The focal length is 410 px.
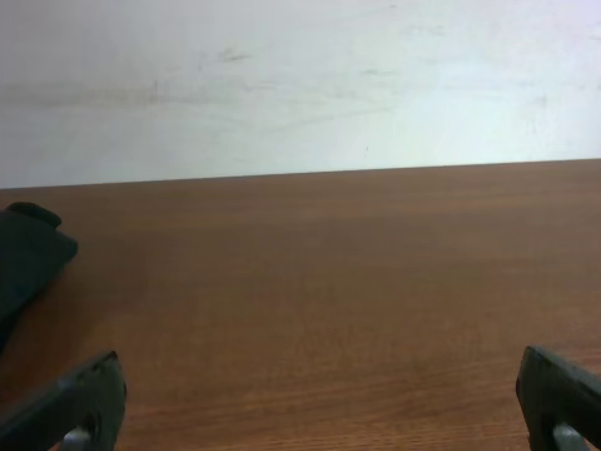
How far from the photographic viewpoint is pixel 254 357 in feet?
1.043

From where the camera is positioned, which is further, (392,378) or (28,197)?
(28,197)

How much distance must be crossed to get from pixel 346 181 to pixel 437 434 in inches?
15.51

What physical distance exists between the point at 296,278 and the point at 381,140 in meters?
0.301

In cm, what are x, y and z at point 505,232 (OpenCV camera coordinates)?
(23.8, 0.8, 45.8)

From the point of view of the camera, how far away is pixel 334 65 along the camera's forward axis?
1.815 ft

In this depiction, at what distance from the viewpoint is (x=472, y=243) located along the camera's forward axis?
17.35 inches

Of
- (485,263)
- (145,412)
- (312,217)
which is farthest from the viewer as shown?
(312,217)

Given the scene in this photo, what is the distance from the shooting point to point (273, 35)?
0.532 metres

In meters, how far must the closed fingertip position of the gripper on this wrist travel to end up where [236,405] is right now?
0.213

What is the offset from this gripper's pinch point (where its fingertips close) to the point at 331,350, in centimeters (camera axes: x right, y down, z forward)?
(2.0, 6.4, 22.5)

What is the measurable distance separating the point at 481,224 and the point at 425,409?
0.274 m

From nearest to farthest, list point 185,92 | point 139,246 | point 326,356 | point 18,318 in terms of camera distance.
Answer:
point 326,356 < point 18,318 < point 139,246 < point 185,92

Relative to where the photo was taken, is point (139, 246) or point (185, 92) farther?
point (185, 92)

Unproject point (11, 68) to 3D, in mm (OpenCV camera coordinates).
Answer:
(-369, -201, 539)

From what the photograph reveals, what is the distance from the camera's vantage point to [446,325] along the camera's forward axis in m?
0.336

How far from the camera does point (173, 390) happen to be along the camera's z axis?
29.5 centimetres

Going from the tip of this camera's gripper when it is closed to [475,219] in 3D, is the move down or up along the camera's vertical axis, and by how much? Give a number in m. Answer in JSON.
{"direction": "up", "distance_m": 0.041}

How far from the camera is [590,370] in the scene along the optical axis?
0.288 metres

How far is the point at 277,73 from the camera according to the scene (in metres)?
0.555

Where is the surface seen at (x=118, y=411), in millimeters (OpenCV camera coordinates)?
(-42, 43, 96)

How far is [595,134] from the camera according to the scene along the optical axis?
618 mm

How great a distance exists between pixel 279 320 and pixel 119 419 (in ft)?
0.853

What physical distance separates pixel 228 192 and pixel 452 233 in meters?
0.305

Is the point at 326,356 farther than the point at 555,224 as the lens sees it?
No

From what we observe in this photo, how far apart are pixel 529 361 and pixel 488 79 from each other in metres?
0.582

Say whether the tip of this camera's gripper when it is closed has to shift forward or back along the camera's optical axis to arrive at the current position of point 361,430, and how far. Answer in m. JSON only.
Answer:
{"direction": "forward", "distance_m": 0.165}
